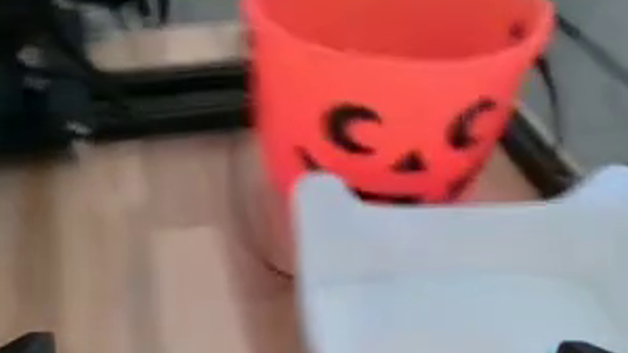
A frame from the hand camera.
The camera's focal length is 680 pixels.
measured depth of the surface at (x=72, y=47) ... 20.3in
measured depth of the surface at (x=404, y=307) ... 15.3in
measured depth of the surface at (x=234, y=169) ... 19.3in
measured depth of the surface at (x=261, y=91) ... 16.1in
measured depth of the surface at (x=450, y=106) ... 14.4in
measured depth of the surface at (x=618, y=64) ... 100.7in
